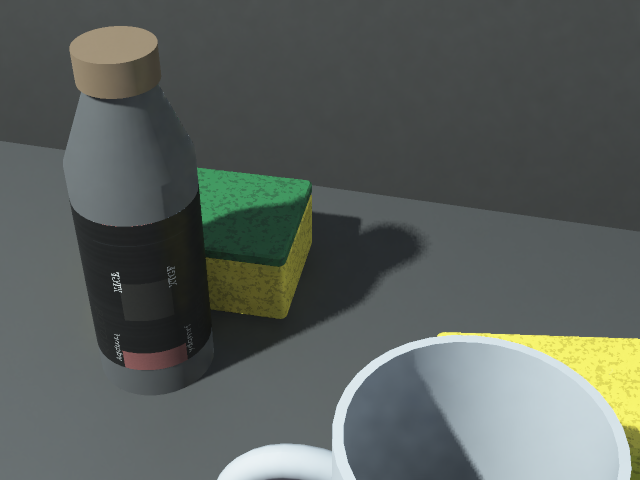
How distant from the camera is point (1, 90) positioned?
0.845 meters

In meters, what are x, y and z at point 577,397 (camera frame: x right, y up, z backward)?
(0.073, -0.045, -0.264)

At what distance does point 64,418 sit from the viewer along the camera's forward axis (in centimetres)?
38.1

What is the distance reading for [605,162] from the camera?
29.11 inches

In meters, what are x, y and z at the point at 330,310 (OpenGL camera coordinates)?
(0.005, -0.033, -0.434)

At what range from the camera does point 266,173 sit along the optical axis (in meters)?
0.827

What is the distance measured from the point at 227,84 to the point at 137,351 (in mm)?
443

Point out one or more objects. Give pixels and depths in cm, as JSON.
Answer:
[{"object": "bottle", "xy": [137, 216], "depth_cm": 33.6}]

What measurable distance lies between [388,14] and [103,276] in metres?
0.422

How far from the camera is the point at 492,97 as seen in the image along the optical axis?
73.0 cm

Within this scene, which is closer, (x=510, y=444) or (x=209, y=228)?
(x=510, y=444)

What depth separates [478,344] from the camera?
10.85 inches

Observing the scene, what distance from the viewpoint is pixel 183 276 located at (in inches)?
14.26

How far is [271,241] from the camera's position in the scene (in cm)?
41.4

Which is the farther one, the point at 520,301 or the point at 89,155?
the point at 520,301

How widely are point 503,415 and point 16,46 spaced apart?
0.653 metres

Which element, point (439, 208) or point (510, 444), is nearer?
point (510, 444)

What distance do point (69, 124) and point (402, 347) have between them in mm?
643
